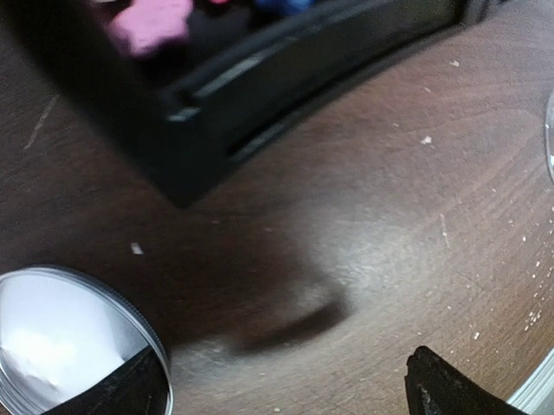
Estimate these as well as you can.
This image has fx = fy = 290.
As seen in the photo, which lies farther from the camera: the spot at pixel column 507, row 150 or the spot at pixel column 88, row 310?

The spot at pixel column 507, row 150.

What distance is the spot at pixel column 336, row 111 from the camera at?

10.0 centimeters.

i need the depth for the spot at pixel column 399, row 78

10.6 centimeters.

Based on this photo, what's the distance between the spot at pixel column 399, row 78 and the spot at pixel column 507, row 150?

9.0 centimeters.

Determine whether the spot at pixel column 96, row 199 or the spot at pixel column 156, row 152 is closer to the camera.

The spot at pixel column 156, row 152.

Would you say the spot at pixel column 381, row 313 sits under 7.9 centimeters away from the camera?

Nope.

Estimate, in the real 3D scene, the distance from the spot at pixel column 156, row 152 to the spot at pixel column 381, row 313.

11.3 centimeters.

